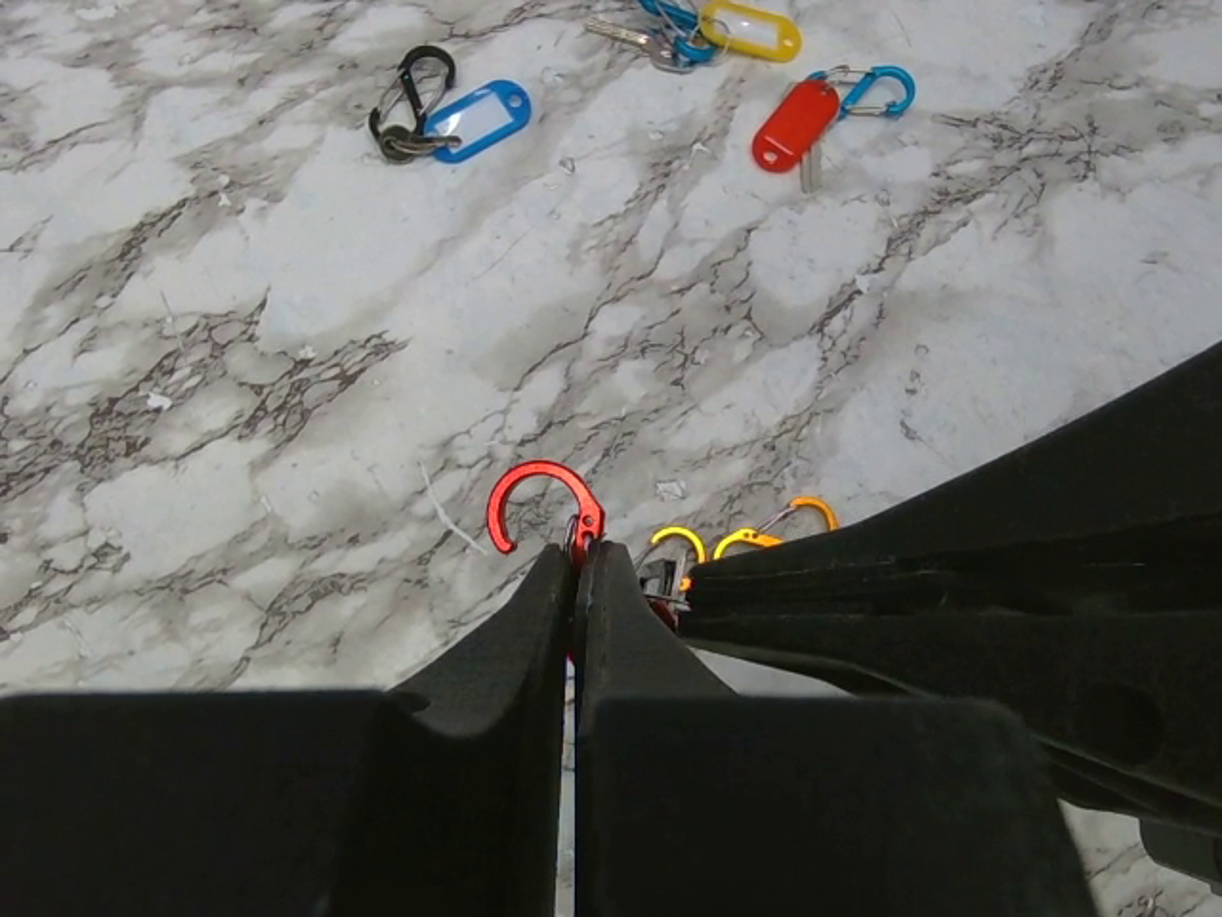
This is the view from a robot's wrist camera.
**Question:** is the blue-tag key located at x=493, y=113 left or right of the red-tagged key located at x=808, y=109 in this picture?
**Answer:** left

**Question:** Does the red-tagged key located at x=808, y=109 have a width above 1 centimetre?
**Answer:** Yes

